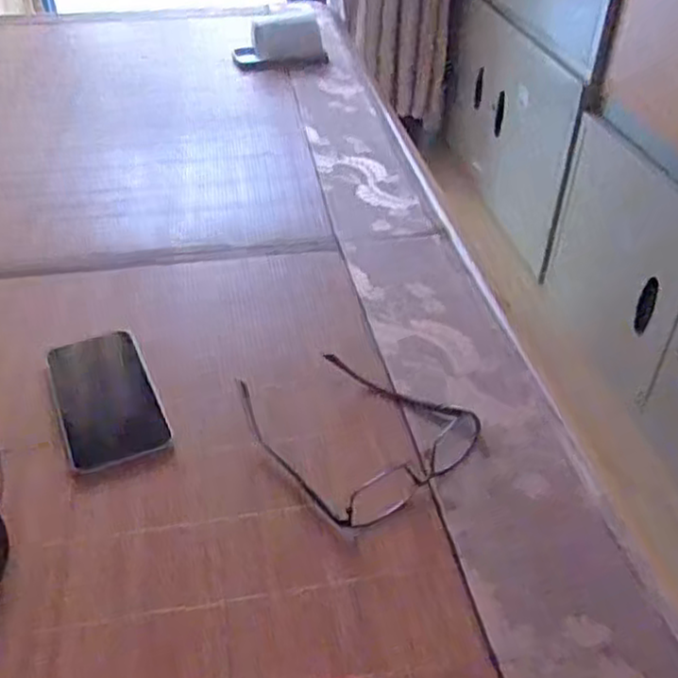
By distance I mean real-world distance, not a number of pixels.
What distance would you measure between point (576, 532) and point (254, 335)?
0.973 ft

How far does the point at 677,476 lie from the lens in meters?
1.10

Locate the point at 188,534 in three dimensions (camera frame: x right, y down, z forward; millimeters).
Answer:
(-96, 125, 460)

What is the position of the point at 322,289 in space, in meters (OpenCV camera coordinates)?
(-0.016, -0.047, 0.680)

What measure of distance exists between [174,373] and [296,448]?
12.8 centimetres

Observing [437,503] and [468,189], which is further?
[468,189]

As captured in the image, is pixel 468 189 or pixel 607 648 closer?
pixel 607 648

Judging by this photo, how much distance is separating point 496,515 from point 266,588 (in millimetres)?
158

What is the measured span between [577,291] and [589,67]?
0.41 metres

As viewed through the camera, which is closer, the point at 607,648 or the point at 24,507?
the point at 607,648

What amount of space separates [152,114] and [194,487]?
2.346 feet

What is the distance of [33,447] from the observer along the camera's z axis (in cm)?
51.9

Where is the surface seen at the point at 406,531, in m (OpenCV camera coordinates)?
(0.043, 0.123, 0.460)

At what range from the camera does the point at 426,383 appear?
1.887ft

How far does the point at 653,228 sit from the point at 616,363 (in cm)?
24.1

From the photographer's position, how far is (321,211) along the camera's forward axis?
0.80 m

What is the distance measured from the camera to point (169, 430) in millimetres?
533

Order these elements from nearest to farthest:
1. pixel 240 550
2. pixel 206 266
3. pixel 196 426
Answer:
1. pixel 240 550
2. pixel 196 426
3. pixel 206 266

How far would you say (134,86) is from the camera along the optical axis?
1.13 m

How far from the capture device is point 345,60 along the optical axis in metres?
1.22

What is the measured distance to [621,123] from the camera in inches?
48.11

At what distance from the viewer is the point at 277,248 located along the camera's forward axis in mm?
729

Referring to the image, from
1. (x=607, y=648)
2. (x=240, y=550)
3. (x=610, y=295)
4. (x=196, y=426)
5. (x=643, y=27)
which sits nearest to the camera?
(x=607, y=648)
